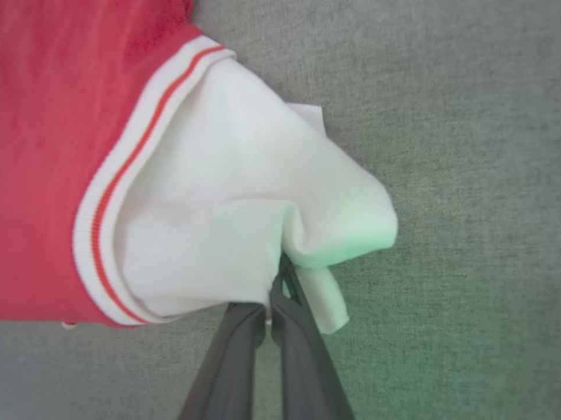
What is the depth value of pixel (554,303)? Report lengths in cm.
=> About 9.2 cm
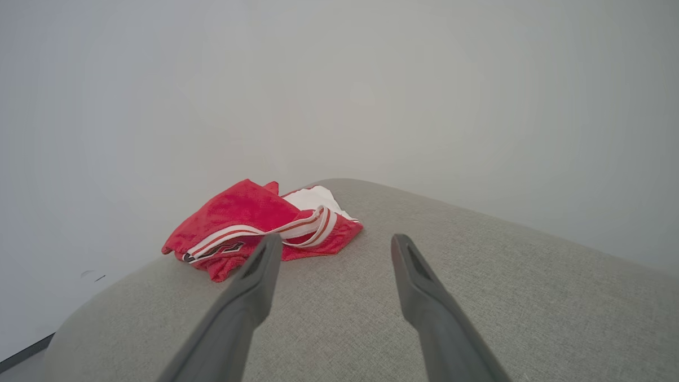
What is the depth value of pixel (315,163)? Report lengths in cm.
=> About 89.4 cm
